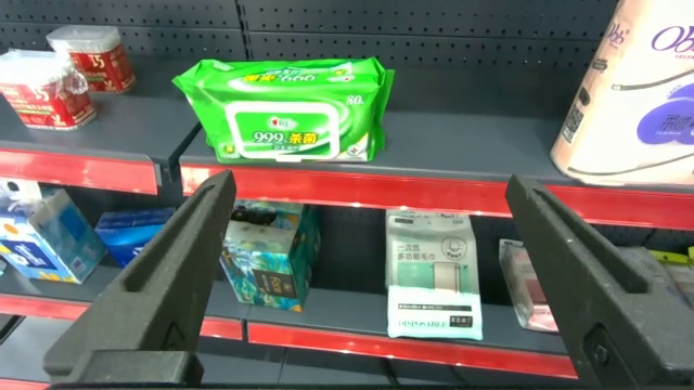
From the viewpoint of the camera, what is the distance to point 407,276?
0.672m

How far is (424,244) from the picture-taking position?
2.327 ft

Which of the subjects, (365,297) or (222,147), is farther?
(365,297)

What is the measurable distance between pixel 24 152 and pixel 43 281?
1.452 feet

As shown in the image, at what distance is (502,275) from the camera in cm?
75.4

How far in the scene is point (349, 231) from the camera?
0.848 metres

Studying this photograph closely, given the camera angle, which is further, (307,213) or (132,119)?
(307,213)

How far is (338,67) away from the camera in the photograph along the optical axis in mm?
373

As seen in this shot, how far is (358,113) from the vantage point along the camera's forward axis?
0.357 metres

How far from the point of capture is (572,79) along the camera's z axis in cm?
57.3

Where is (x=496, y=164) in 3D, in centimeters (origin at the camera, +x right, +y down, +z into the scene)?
(17.2, -4.2, 41.2)

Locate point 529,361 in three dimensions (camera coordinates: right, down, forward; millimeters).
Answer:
(335, 294, 655)

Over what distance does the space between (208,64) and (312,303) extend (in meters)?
0.483

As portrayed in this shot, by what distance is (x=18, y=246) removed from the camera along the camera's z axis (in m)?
0.667

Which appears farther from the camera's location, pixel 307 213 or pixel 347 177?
pixel 307 213

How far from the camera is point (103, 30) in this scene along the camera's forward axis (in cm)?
50.4

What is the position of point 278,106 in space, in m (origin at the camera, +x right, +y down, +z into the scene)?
(-0.066, -0.091, 0.346)

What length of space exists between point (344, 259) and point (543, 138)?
473 millimetres

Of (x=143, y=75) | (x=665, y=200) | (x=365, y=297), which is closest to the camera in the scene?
(x=665, y=200)

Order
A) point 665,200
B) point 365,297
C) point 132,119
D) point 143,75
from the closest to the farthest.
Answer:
point 665,200 → point 132,119 → point 143,75 → point 365,297

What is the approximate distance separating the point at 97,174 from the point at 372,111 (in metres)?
0.335

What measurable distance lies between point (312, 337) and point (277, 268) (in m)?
0.168

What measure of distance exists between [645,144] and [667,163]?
37mm
